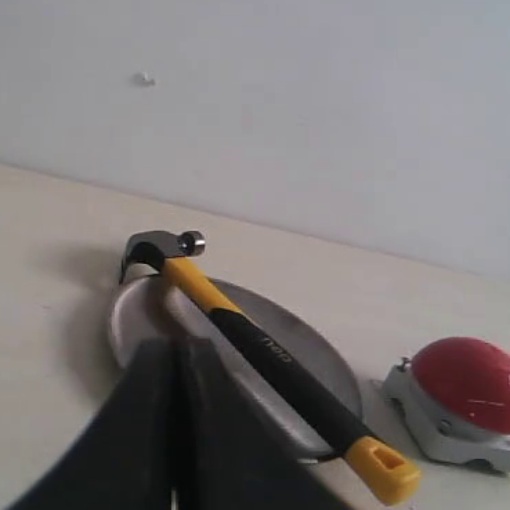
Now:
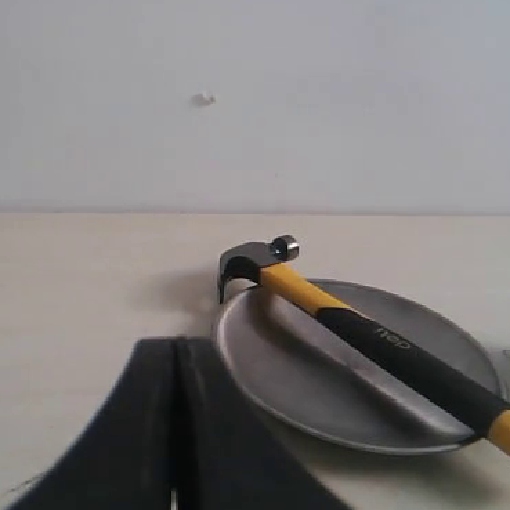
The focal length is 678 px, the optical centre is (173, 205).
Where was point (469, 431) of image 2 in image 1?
[328, 449]
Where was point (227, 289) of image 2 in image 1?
[129, 271]
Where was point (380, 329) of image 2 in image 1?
[267, 339]
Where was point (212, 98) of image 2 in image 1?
[152, 81]
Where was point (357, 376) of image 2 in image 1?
[235, 379]
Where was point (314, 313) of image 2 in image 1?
[208, 311]
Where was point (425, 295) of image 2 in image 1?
[310, 314]
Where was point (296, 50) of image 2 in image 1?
[244, 55]
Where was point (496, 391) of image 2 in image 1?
[359, 416]
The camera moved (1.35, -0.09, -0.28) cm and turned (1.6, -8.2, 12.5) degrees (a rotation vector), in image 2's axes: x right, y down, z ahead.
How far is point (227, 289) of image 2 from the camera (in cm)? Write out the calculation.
Same point in image 1: (129, 271)
Lens distortion: small
Without the rotation = (129, 271) rotated by (-1.6, 8.2, -12.5) degrees = (243, 288)
Shift in x = 243 − 227 = 16 px
Pixels from centre = 243 − 173 = 70 px
Depth = (focal length × move right − pixels from centre × move ahead) / shift = (678 × 1.35 − 70 × (-0.28)) / 16 = (915.3 − (-19.6)) / 16 = 934.9 / 16 = 58.4 cm
